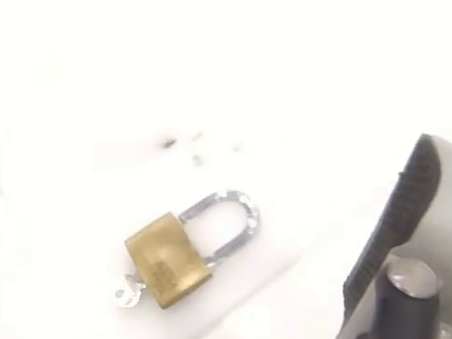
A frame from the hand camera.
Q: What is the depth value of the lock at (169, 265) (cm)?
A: I'd estimate 24.5 cm.
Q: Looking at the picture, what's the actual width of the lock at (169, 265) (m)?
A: Probably around 0.045 m.
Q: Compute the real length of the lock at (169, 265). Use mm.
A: I'd put the lock at (169, 265) at 98 mm.
